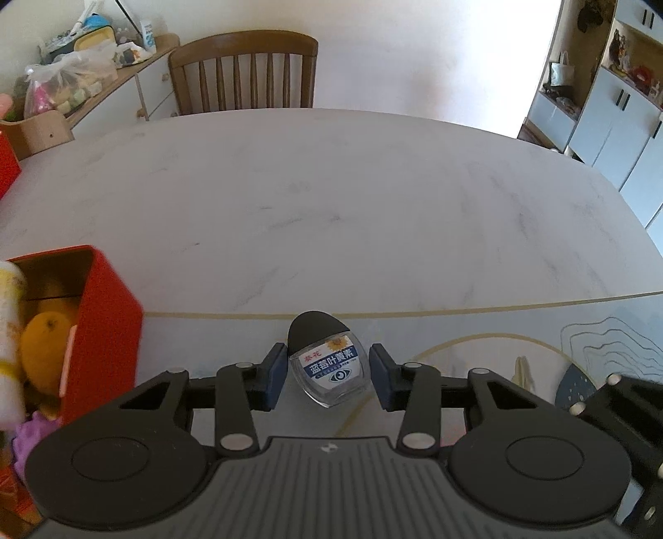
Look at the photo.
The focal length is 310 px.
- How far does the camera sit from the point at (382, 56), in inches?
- roughly 31.8 in
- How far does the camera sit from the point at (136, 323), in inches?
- roughly 7.0 in
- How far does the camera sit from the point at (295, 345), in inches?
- roughly 6.1 in
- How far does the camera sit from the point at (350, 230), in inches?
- roughly 9.6 in
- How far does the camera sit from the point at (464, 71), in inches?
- roughly 32.5 in
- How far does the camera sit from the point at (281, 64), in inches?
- roughly 30.0 in
